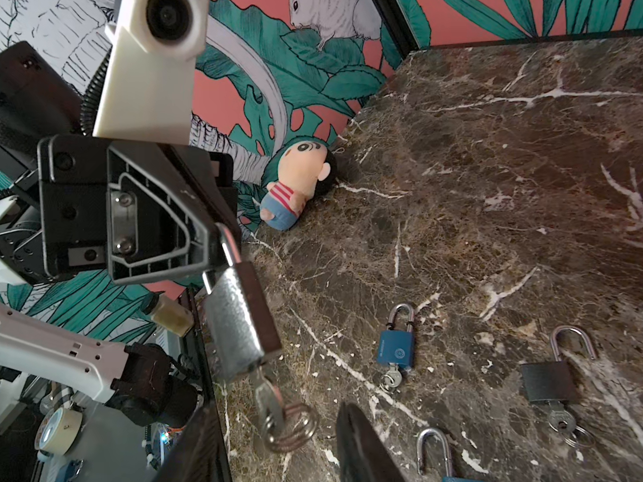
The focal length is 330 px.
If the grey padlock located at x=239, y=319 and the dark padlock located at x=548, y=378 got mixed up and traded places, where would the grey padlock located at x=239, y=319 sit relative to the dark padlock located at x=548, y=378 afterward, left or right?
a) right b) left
a)
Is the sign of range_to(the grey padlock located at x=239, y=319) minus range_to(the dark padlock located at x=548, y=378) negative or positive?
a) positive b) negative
b)
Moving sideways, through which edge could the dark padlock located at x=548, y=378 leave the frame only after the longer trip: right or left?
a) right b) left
b)
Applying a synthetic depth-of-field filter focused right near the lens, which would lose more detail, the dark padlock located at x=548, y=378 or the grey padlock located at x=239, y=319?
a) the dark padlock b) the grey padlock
a)
